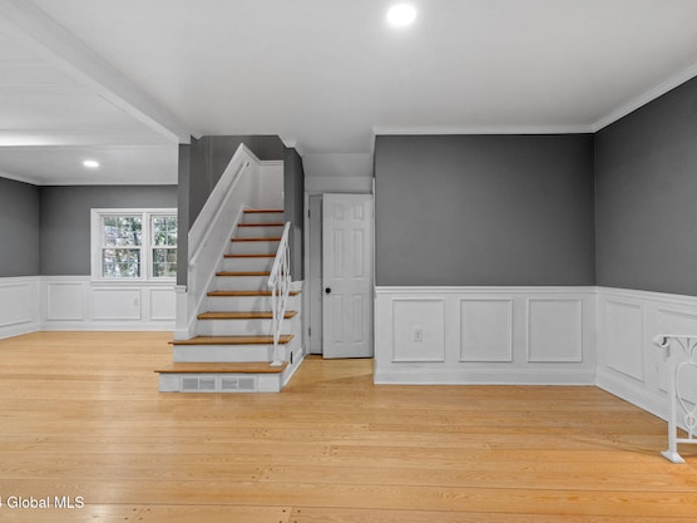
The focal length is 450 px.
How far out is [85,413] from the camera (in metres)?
3.46

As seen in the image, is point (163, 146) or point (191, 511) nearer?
point (191, 511)

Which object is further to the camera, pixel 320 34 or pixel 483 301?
pixel 483 301

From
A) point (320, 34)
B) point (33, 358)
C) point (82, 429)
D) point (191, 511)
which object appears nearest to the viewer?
point (191, 511)

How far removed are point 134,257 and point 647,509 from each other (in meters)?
7.49

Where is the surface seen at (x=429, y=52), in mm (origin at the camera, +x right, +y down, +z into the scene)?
(501, -1295, 2759)

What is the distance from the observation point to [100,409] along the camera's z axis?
3.54 meters

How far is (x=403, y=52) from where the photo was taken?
2760 mm

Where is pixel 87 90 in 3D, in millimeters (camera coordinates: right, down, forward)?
(-2069, -1351, 3589)

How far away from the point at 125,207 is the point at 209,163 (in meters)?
3.19

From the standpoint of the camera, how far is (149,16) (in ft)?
7.81

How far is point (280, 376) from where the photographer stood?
402 centimetres

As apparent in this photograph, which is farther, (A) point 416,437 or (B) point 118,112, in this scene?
(B) point 118,112

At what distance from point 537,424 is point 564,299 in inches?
59.2

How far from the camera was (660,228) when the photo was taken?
3297 mm

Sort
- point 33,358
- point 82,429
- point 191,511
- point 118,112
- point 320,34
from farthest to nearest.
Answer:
point 33,358
point 118,112
point 82,429
point 320,34
point 191,511

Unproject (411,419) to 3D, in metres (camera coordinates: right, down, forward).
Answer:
(0.46, 1.15, 3.27)

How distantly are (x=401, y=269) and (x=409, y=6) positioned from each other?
97.1 inches

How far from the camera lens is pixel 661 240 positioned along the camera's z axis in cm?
328

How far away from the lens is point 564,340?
4.20 m

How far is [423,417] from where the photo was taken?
3.32m

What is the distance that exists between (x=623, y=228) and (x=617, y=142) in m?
0.76

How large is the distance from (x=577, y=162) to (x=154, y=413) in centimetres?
427
